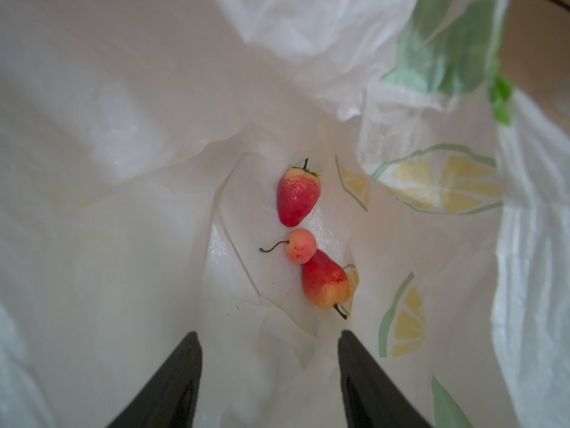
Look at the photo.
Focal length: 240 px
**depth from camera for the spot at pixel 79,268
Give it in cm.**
17.3 cm.

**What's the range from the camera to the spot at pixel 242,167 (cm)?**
29.8 cm.

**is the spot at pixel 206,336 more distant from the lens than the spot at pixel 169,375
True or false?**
True.

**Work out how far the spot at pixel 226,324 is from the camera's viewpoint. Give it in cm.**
23.8 cm.

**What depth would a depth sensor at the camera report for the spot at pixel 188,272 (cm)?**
22.3 cm.

